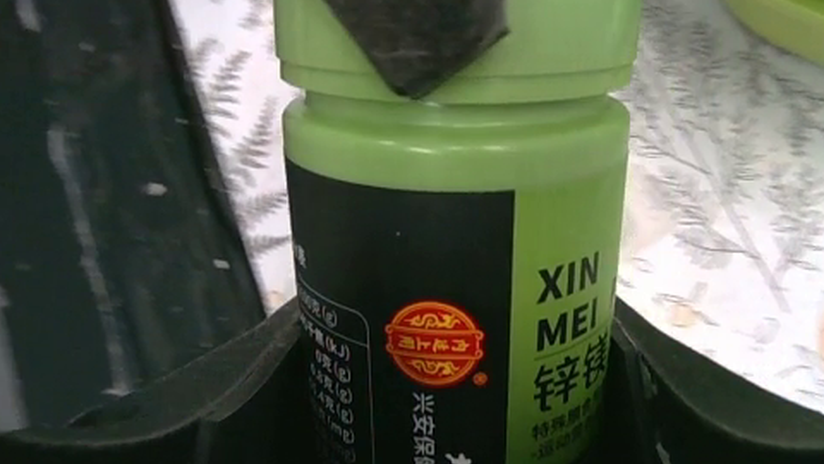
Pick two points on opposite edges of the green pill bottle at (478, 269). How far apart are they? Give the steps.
Actual size ≈ 4.4 cm
Edges: (296, 269), (615, 269)
Size in pixels = 615 − 296 = 319 px
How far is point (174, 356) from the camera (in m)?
0.312
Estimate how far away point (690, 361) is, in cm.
9.5
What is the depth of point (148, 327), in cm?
31.6
